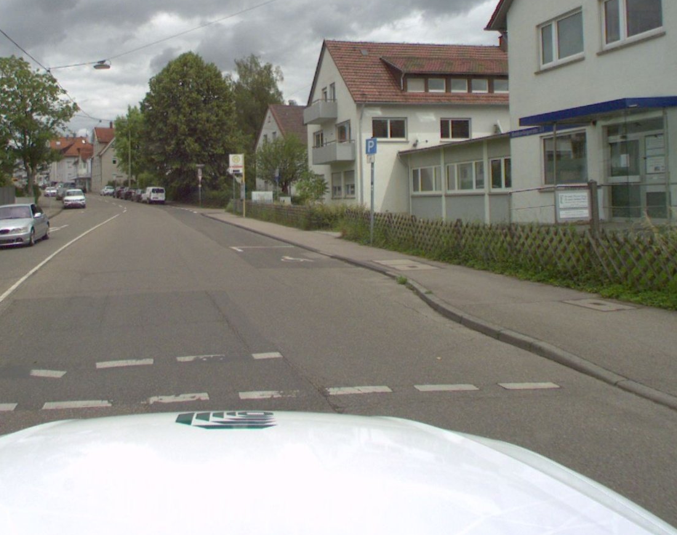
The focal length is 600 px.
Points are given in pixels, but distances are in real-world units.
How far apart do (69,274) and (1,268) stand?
259 cm

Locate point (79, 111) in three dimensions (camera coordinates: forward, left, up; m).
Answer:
(47.31, 22.48, 13.11)

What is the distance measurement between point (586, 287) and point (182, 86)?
58.8 metres

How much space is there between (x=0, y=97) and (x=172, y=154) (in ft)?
69.2

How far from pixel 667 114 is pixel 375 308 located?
10.1m

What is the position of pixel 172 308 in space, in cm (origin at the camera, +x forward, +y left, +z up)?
(770, 222, -54)

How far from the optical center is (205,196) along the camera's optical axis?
188 ft

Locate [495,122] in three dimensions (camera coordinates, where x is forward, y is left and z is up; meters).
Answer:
(36.47, -8.72, 8.39)

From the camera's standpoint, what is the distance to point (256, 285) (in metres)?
9.80

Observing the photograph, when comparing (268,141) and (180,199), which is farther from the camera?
(180,199)

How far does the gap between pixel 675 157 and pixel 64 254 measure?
14.3 m

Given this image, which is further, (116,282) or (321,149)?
(321,149)

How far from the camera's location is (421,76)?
3493 cm

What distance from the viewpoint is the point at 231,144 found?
5916 centimetres

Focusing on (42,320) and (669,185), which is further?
(669,185)

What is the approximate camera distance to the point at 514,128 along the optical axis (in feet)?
63.6

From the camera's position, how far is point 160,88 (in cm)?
5835

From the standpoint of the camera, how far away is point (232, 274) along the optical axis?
11.0 m

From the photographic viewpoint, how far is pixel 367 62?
3615 centimetres

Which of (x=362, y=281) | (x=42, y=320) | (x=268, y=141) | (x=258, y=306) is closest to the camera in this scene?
(x=42, y=320)

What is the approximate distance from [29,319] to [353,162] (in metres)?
28.7

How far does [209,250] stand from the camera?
15051 millimetres

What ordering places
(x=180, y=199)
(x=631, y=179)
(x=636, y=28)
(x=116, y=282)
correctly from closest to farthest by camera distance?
(x=116, y=282) → (x=631, y=179) → (x=636, y=28) → (x=180, y=199)
